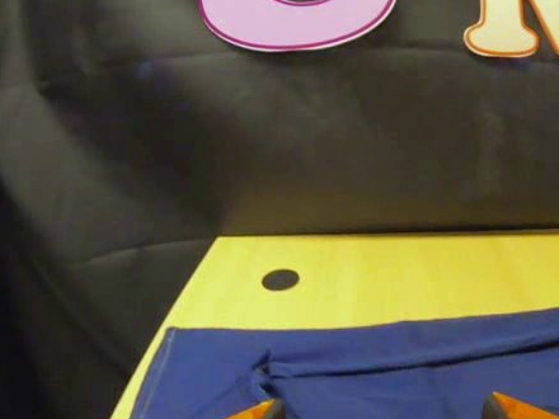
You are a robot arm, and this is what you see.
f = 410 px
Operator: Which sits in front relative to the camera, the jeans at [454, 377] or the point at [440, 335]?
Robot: The nearer one is the jeans at [454, 377].
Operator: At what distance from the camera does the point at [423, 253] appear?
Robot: The depth is 54.8 cm.
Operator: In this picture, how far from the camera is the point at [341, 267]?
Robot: It's about 54.7 cm away.
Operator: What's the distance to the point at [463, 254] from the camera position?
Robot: The point at [463, 254] sits about 52.8 cm away.
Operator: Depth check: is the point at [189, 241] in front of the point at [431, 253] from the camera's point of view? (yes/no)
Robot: no
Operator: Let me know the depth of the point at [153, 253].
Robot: Roughly 71.1 cm from the viewpoint.
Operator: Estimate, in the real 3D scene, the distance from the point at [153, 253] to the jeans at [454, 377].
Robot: They're about 55.7 cm apart.
